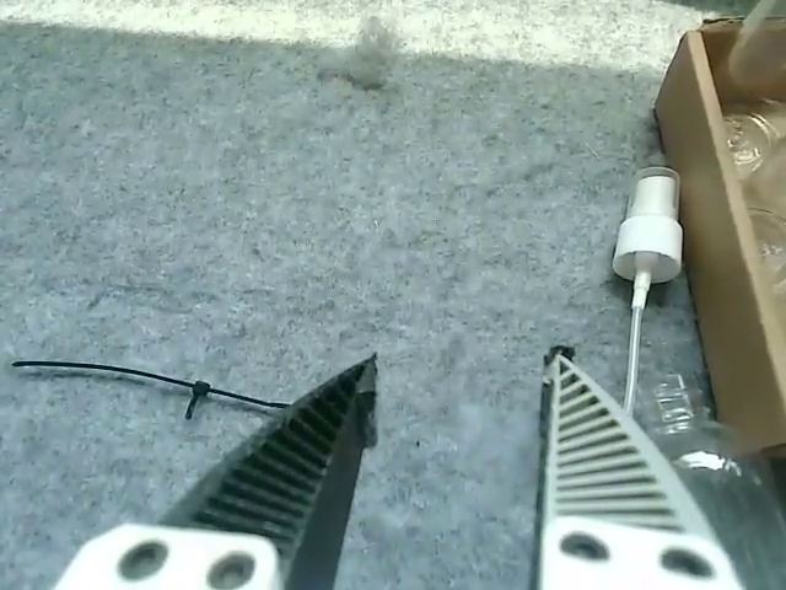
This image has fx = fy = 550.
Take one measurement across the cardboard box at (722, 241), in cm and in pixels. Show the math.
Real span: about 15.0 cm
Edges: (693, 31), (751, 448)
Span in pixels = sqrt((751 - 693)^2 + (448 - 31)^2) = 421 px
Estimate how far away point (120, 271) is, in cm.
23.0
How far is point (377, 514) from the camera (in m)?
0.187
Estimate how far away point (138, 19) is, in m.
0.287
